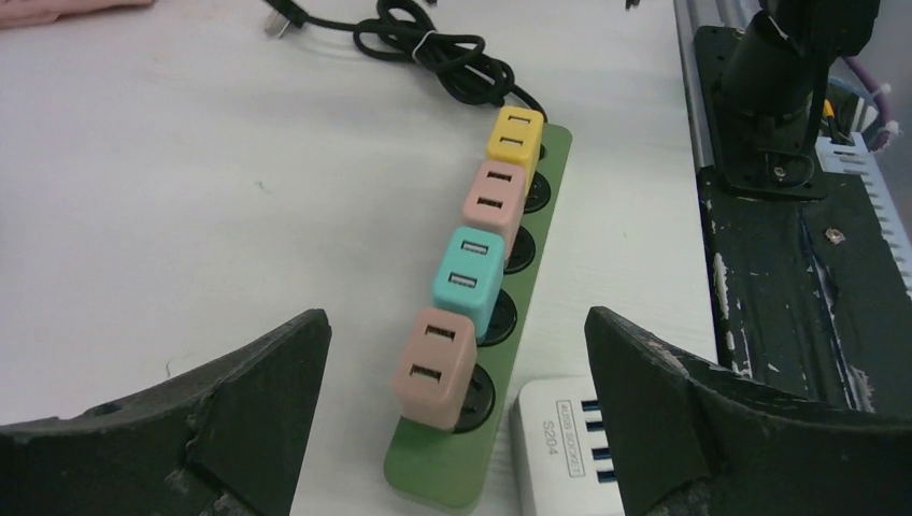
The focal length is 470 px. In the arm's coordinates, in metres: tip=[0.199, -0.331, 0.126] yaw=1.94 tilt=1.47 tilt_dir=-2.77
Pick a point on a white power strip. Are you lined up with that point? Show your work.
White power strip: at (561, 452)
Where the gripper would land if lowered vertically: (462, 365)
Gap right in the image ≈ 0.042 m
Gap up in the image ≈ -0.024 m
Image right, in the arm's axes = (cos(yaw), sin(yaw)) = (cos(1.94), sin(1.94)) = (-0.361, 0.933)
Image up, in the arm's axes = (-sin(yaw), cos(yaw)) = (-0.933, -0.361)
Move = gap right × image right + gap up × image up = 0.042 × (-0.361, 0.933) + (-0.024) × (-0.933, -0.361) = (0.007, 0.048) m
New position = tip + move = (0.199, -0.331) + (0.007, 0.048) = (0.206, -0.283) m
Distance to move = √(0.007² + 0.048²) = 0.049 m
Lined up (within 0.02 m)? 0.049 ≥ 0.02, so no
